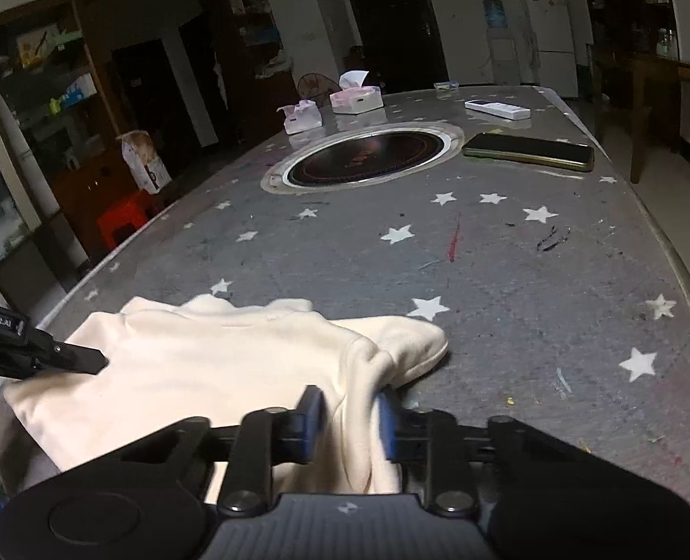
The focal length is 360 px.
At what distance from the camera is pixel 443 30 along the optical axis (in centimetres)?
379.6

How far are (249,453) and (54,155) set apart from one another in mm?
2618

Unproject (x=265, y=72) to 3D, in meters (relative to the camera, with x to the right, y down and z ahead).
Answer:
(-0.909, -2.402, 3.604)

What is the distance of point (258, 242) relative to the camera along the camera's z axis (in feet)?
1.183

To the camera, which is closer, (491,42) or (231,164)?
(231,164)

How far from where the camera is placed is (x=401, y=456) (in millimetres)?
89

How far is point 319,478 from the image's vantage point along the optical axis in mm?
122

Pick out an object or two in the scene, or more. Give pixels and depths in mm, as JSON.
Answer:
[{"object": "round cooktop", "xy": [362, 158], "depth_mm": 525}, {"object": "white remote", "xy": [497, 109], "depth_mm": 560}, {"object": "table", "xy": [518, 272], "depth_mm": 228}, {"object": "red stool", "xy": [126, 219], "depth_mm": 1792}, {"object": "phone", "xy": [528, 153], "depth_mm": 373}]

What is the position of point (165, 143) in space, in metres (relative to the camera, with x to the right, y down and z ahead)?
(-2.421, -1.897, 4.235)

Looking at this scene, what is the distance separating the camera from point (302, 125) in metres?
0.796

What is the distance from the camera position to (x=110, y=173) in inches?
76.82

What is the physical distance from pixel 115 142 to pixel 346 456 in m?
2.650

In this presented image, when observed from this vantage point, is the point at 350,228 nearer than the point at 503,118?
Yes

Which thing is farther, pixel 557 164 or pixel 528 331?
pixel 557 164

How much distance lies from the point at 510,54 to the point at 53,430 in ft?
16.573

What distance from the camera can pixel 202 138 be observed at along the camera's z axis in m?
4.683

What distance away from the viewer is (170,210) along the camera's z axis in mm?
581

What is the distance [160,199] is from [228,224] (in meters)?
2.066
